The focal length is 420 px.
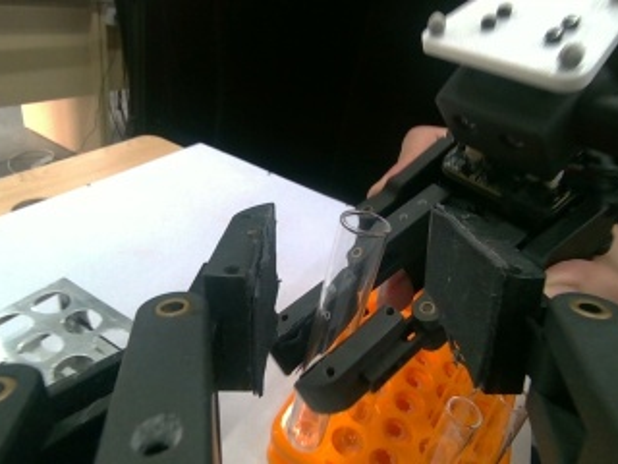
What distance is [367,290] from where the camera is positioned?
0.130 metres

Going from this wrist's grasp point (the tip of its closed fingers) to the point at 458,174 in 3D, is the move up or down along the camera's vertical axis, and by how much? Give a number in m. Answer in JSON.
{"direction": "up", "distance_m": 0.029}

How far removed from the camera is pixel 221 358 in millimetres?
80

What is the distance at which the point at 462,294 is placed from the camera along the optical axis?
8.5 centimetres

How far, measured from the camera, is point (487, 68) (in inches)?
4.71

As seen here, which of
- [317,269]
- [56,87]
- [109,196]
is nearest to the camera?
[317,269]

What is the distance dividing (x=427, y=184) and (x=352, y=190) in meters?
1.081

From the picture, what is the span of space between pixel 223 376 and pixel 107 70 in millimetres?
1858

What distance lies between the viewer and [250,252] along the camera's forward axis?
8.5 cm

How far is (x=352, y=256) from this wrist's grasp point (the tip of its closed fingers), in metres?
0.010

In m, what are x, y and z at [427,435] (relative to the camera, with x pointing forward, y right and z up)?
(0.240, 0.068, -0.117)

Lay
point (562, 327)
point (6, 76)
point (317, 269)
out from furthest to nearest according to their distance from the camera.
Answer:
point (6, 76), point (317, 269), point (562, 327)

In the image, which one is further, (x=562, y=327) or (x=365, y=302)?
(x=365, y=302)

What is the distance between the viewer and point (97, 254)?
0.388 m

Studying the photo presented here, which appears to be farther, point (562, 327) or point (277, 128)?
point (277, 128)

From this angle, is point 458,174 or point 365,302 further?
point 458,174

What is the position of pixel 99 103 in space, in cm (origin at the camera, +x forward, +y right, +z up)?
(169.2, -84.9, 52.0)

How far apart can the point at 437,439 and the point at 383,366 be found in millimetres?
88

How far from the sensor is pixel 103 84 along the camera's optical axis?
5.458 ft

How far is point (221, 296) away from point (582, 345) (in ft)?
0.189

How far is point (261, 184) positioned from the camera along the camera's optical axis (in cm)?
56.3

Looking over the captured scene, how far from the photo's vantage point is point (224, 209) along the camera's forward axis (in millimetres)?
494

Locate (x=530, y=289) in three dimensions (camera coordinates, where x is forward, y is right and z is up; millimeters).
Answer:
(70, 37, -10)

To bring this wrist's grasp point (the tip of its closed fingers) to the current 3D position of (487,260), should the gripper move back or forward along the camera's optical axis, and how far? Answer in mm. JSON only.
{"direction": "back", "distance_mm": 38}

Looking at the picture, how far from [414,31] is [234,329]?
1094 mm

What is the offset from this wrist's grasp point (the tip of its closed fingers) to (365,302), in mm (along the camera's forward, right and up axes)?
(19, 8, -15)

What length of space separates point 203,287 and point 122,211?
1.366 ft
